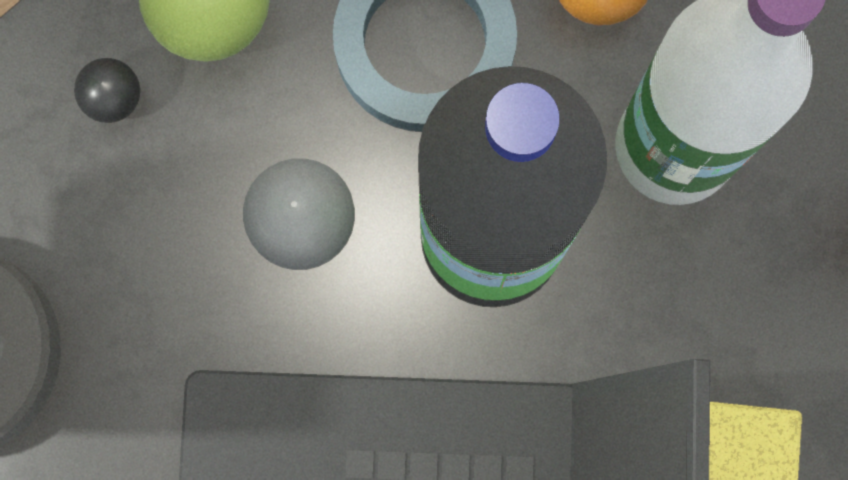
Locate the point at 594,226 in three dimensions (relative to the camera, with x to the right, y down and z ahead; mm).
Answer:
(105, -8, 931)

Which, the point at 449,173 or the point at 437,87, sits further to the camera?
the point at 437,87

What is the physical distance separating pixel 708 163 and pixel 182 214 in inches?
12.87

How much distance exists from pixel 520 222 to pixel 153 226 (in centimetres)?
33.1

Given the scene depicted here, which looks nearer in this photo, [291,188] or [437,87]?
[291,188]

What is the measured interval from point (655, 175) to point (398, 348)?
0.187m

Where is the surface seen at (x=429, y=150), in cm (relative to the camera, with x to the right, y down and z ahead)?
(0.3, -4.1, 69.2)

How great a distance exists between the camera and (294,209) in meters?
0.866

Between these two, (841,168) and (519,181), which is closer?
(519,181)

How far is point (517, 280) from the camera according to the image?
2.630ft

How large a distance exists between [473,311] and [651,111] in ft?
0.620

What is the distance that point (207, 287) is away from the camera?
0.926 meters

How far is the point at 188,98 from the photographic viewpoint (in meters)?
0.945

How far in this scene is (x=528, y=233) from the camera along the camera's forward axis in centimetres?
68.4

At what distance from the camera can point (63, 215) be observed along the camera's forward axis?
0.934 meters

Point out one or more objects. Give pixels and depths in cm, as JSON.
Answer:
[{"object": "ball", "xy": [107, 90], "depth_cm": 90.6}]

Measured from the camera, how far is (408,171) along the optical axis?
0.937m

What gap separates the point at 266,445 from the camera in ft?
2.952
